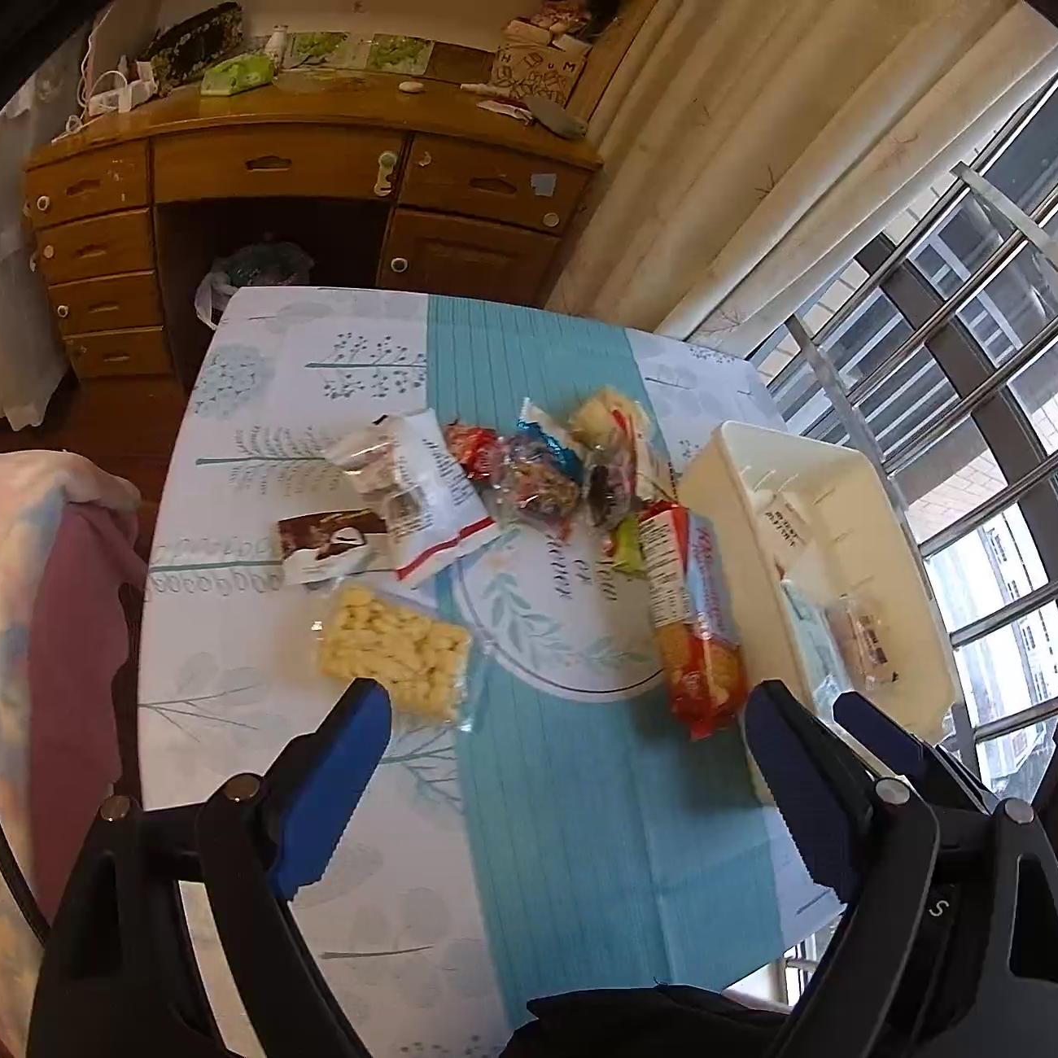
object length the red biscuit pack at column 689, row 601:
16.9 cm.
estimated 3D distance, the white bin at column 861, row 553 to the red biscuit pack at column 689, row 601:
29.7 cm.
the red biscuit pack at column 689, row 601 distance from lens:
34.0 cm.
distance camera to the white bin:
49.6 cm.
